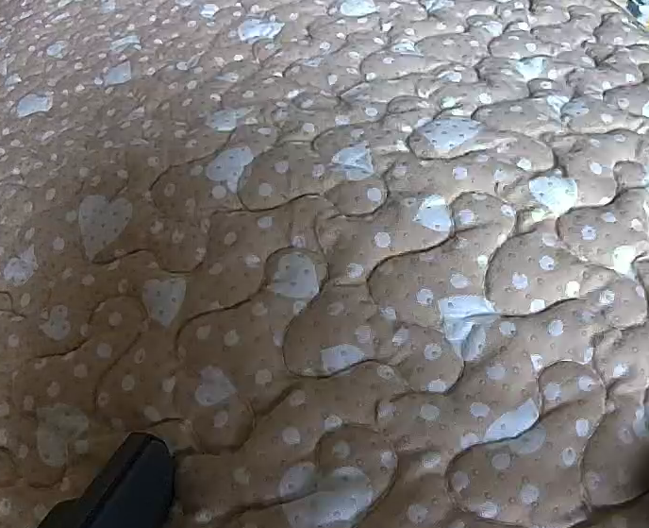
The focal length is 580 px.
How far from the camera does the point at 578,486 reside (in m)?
0.095

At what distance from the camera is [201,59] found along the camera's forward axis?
202mm

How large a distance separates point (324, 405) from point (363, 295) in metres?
0.027

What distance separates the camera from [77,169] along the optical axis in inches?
6.81

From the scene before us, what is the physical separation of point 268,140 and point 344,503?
104 millimetres

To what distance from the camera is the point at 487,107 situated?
161mm

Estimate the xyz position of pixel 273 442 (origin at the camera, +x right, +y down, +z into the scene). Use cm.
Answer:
(-1.1, 3.5, 11.0)

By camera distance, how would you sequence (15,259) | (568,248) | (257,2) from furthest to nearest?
(257,2)
(15,259)
(568,248)

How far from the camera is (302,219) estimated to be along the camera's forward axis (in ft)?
0.471

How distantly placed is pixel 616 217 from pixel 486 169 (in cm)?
3.6

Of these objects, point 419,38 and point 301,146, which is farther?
point 419,38

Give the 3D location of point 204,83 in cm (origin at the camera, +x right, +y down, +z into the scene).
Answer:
(-4.3, -6.2, 19.1)

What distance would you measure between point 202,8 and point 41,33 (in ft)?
0.315

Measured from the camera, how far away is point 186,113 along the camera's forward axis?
7.12 inches

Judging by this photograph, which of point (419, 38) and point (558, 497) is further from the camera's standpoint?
point (419, 38)

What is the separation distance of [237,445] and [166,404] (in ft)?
0.063

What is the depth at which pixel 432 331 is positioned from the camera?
11.9 centimetres

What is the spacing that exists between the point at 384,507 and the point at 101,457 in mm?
60

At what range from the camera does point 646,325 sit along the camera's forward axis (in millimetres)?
112

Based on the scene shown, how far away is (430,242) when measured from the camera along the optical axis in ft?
0.438

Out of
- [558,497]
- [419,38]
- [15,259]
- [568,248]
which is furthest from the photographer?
[419,38]

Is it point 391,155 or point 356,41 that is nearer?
point 391,155

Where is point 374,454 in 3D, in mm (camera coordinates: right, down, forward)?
(9, 36, 105)
